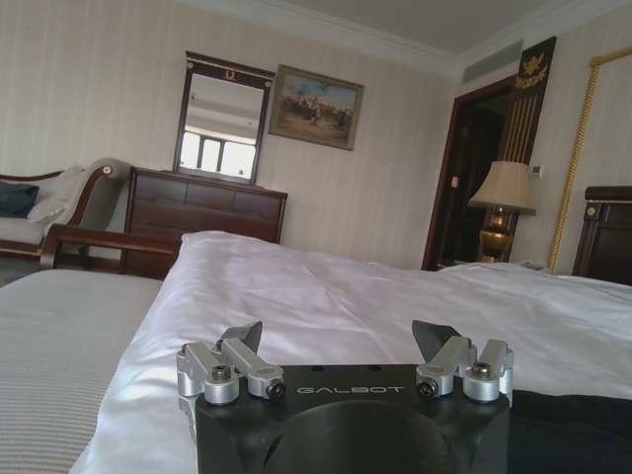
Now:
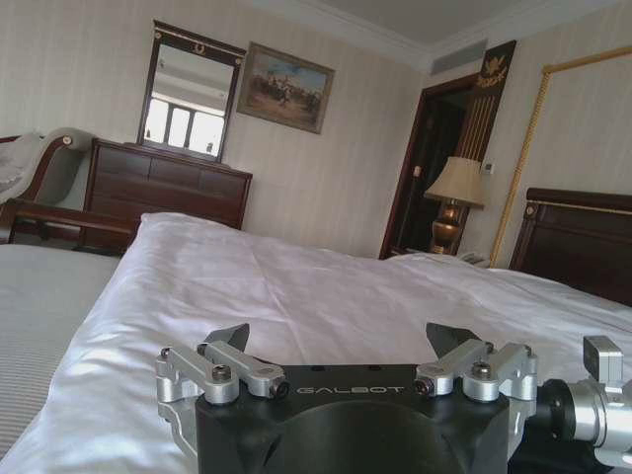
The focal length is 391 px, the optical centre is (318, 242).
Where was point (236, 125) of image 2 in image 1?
[268, 147]
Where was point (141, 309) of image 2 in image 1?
[198, 321]
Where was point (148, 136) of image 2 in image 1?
[183, 164]
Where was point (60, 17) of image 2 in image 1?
[100, 56]
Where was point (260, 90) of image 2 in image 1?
[290, 110]
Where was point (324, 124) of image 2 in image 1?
[356, 141]
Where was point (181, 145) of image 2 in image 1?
[214, 170]
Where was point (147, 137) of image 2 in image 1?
[182, 164]
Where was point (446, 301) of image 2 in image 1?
[524, 309]
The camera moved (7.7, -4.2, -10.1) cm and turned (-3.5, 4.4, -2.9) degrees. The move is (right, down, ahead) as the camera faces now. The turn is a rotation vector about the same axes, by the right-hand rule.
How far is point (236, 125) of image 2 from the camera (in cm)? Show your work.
Same point in image 1: (268, 147)
Lens distortion: small
With the camera's turn undone = (268, 147) rotated by (3.5, -4.4, 2.9) degrees = (242, 117)
Disparity in y = 117 - 125 = -8 px, too small to triangulate
Depth ~ 351.4 cm
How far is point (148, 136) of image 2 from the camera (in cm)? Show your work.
Same point in image 1: (183, 164)
Lens distortion: small
With the camera's turn undone = (183, 164) rotated by (3.5, -4.4, 2.9) degrees = (151, 128)
Disparity in y = 128 - 136 = -8 px, too small to triangulate
Depth ~ 326.7 cm
